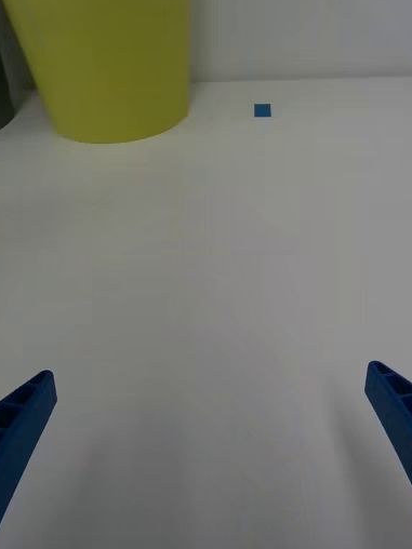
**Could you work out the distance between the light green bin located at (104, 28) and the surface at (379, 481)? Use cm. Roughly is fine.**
39 cm or so.

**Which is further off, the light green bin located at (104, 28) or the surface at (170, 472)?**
It would be the light green bin located at (104, 28).

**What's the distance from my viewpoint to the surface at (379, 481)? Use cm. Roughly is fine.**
Depth: 18 cm.

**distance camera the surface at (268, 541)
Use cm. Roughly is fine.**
17 cm, roughly.

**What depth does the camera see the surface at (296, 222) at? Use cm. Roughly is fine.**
About 32 cm.

